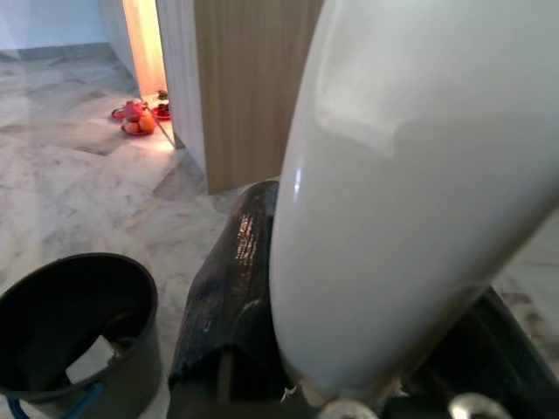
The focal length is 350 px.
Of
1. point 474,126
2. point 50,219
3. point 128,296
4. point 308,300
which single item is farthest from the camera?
point 50,219

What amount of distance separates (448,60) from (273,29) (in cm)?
111.7

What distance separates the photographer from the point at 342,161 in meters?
0.068

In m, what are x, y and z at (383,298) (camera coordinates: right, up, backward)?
(0.021, -0.019, -0.071)

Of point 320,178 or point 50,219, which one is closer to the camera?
point 320,178

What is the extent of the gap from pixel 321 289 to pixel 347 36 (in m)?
0.051

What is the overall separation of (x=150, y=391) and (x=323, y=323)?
794 mm

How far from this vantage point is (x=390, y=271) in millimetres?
69

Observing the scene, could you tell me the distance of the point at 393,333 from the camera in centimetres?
7.6

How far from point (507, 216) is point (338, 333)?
41 millimetres

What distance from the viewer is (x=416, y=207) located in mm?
63

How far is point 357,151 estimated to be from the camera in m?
0.066

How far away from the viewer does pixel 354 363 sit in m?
0.080

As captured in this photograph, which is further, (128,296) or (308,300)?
(128,296)

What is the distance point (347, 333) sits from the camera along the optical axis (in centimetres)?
7.7

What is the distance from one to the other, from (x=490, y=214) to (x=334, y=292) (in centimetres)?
3.3

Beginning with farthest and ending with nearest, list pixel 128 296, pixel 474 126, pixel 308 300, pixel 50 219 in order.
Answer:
pixel 50 219 > pixel 128 296 > pixel 308 300 > pixel 474 126

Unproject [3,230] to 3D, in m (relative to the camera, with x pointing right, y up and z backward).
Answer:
(-0.866, -0.081, -1.100)

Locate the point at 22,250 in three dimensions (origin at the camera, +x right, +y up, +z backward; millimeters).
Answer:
(-765, -133, -1042)

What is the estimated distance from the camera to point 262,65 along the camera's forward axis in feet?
3.610

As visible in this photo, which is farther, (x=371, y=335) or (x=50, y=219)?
(x=50, y=219)

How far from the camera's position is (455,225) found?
62mm
